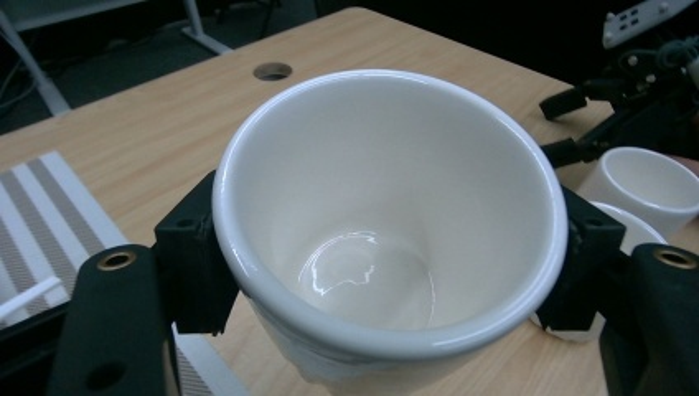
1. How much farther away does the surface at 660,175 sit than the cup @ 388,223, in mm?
133 mm
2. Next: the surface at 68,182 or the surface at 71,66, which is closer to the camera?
the surface at 68,182
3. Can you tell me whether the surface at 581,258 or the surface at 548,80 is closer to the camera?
the surface at 581,258
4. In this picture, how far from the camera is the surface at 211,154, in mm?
346 mm
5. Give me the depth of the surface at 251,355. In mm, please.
220 mm
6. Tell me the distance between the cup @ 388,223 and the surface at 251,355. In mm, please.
156 mm
